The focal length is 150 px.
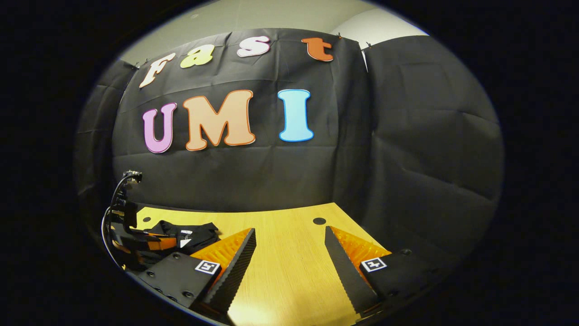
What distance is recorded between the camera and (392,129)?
635mm

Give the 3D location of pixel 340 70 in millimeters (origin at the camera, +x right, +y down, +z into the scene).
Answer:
(308, -693, 605)

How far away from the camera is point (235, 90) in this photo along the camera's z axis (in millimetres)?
568

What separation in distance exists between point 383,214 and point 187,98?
1281 millimetres

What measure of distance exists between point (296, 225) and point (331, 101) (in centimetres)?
67.2

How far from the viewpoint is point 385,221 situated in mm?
690

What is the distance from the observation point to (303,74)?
1.942ft

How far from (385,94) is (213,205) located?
47.71 inches

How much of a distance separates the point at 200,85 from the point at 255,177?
62.6cm

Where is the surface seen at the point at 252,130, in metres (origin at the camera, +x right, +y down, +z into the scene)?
(-0.155, -0.238, 0.632)

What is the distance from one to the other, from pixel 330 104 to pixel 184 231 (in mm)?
929

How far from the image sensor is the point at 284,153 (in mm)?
674

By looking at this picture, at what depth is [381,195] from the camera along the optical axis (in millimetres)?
724

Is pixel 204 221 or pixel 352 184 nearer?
pixel 204 221

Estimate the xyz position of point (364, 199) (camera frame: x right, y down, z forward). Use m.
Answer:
(0.474, 0.154, 0.815)

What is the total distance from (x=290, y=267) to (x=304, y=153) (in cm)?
53.8

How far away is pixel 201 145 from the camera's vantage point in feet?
2.007

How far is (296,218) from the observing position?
1.894 feet

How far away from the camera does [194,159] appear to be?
0.623 metres

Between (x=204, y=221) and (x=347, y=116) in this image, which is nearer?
(x=204, y=221)

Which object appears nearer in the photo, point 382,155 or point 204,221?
point 204,221
